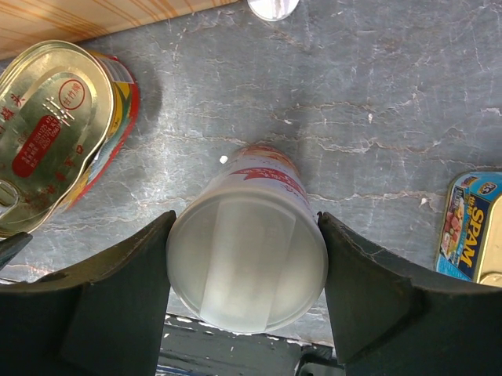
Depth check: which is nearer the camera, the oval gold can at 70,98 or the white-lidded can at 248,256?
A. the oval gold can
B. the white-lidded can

B.

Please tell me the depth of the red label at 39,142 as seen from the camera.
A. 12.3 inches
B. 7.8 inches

B.

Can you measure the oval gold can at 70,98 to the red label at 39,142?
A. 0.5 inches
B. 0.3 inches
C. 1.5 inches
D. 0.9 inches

C.

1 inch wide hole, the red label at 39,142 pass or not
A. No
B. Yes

B.

